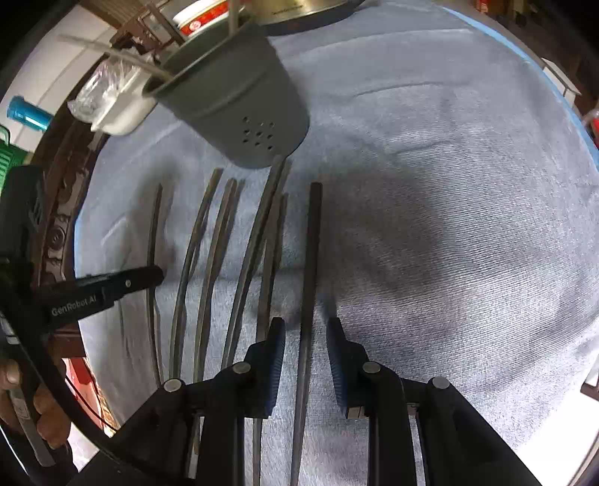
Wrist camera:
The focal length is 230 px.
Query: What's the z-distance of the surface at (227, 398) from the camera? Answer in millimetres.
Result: 61 millimeters
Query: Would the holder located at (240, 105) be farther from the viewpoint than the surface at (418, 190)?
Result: no
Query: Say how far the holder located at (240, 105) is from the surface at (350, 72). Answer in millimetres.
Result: 128 millimeters
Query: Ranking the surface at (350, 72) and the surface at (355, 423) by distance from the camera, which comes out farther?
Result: the surface at (350, 72)
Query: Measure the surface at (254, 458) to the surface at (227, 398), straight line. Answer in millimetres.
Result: 127 millimeters
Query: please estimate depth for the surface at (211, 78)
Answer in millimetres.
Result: 75 millimeters
